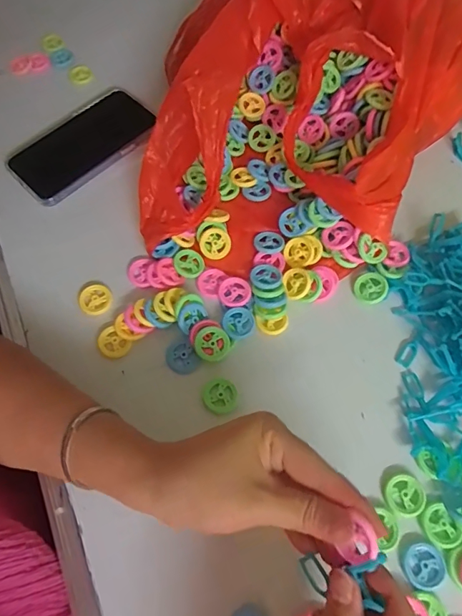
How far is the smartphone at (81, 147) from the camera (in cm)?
48.8
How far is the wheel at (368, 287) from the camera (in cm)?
40.8
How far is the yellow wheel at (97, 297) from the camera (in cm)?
41.0
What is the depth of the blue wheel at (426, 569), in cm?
31.3
